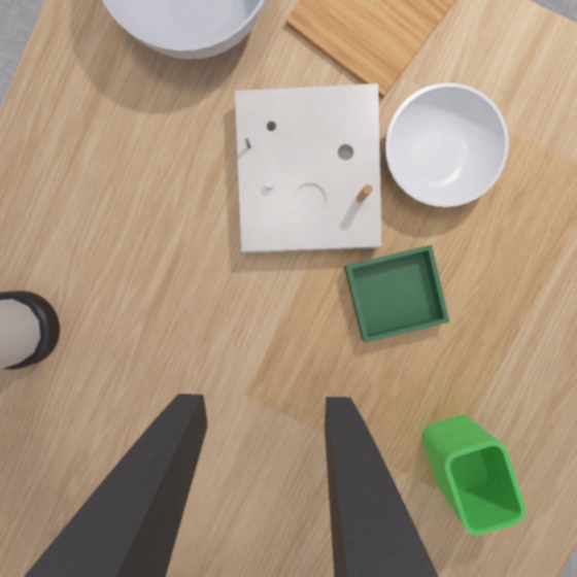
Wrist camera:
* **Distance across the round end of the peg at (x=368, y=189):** 10 millimeters
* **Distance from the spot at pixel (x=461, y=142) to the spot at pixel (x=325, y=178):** 161 millimeters
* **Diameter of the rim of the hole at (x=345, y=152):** 17 millimeters
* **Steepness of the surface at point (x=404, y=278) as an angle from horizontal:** 0 degrees
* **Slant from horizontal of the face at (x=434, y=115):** 36 degrees
